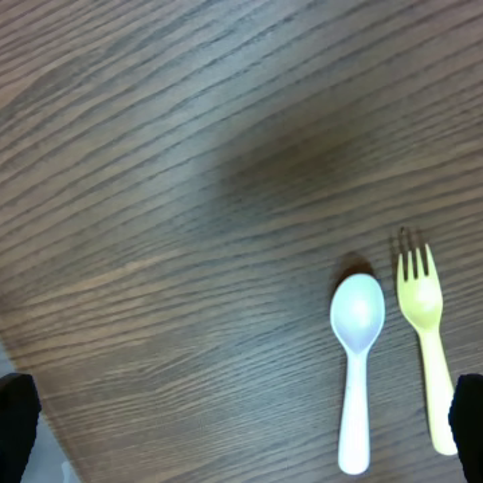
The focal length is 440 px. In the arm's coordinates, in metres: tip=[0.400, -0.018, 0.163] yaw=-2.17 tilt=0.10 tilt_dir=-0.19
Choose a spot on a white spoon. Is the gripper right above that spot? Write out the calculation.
White spoon: at (358, 297)
Going straight down, the gripper lands at: (250, 203)
Gap right in the picture: about 0.066 m
Gap up in the picture: about -0.053 m
Picture right, in the arm's axes = (cos(yaw), sin(yaw)) = (cos(-2.17), sin(-2.17)) = (-0.564, -0.826)
Picture up, in the arm's axes = (-sin(yaw), cos(yaw)) = (0.826, -0.564)
Move = gap right * picture right + gap up * picture up = 0.066 * (-0.564, -0.826) + (-0.053) * (0.826, -0.564) = (-0.081, -0.025) m
Target = tip + move = (0.400, -0.018) + (-0.081, -0.025) = (0.319, -0.043) m
Distance to move = sqrt((-0.081)^2 + (-0.025)^2) = 0.085 m
Lined up (within 0.02 m)? 0.085 >= 0.02, so no
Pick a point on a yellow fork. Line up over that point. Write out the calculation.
Yellow fork: at (419, 287)
Going straight down, the gripper lands at: (250, 203)
Gap right in the picture: about 0.100 m
Gap up in the picture: about -0.048 m
Picture right, in the arm's axes = (cos(yaw), sin(yaw)) = (cos(-2.17), sin(-2.17)) = (-0.564, -0.826)
Picture up, in the arm's axes = (-sin(yaw), cos(yaw)) = (0.826, -0.564)
Move = gap right * picture right + gap up * picture up = 0.100 * (-0.564, -0.826) + (-0.048) * (0.826, -0.564) = (-0.096, -0.056) m
Target = tip + move = (0.400, -0.018) + (-0.096, -0.056) = (0.304, -0.074) m
Distance to move = sqrt((-0.096)^2 + (-0.056)^2) = 0.111 m
Already lined up (within 0.02 m)? 0.111 >= 0.02, so no
